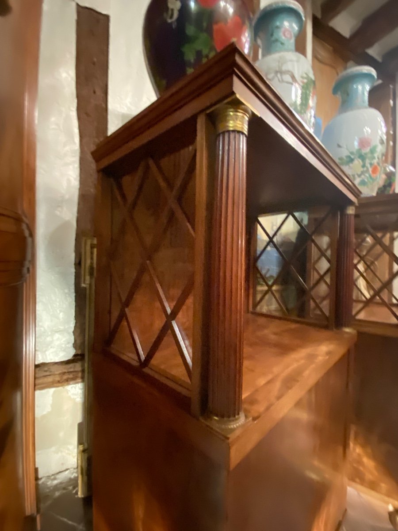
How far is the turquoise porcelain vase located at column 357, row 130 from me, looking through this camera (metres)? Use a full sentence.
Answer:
From the viewpoint of this photo, the turquoise porcelain vase located at column 357, row 130 is 1.011 metres away.
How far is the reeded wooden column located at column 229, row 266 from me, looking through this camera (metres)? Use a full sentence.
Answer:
From the viewpoint of this photo, the reeded wooden column located at column 229, row 266 is 0.429 metres away.
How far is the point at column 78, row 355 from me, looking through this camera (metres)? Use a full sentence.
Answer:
From the viewpoint of this photo, the point at column 78, row 355 is 0.780 metres away.
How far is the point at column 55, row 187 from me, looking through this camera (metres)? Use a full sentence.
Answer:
From the viewpoint of this photo, the point at column 55, row 187 is 0.743 metres away.
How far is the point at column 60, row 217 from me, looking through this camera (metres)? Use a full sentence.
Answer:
From the viewpoint of this photo, the point at column 60, row 217 is 0.750 metres away.
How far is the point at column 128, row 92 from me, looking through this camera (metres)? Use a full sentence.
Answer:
From the viewpoint of this photo, the point at column 128, row 92 is 0.846 metres away.
